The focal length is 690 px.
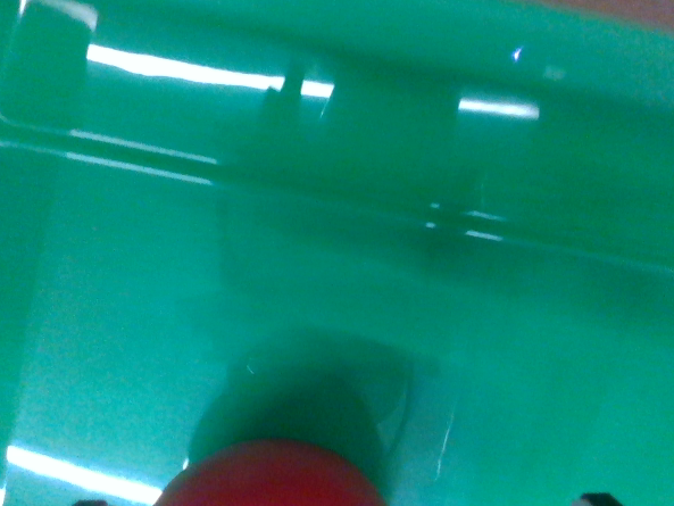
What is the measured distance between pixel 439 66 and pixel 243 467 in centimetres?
13.4

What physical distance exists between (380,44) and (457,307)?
8.8 centimetres

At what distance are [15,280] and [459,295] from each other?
14.2 cm

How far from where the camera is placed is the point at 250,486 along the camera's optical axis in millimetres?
173

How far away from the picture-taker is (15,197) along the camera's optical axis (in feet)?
0.726

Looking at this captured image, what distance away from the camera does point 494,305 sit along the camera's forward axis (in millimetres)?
228

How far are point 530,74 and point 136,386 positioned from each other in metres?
0.161

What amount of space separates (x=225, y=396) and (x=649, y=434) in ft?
0.465

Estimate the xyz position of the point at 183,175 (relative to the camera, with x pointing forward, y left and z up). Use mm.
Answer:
(222, 49, 25)

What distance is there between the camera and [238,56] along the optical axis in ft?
0.716

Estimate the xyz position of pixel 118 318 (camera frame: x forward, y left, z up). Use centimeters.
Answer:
(22.5, 7.0, -2.1)

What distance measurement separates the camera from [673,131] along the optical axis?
22.3 cm

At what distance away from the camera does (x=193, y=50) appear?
21.8 centimetres

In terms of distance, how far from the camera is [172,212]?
22.3 cm

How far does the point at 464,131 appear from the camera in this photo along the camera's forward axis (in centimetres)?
22.2

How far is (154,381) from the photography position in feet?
0.744

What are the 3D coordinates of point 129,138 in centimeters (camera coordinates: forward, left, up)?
(21.8, 6.4, 3.6)
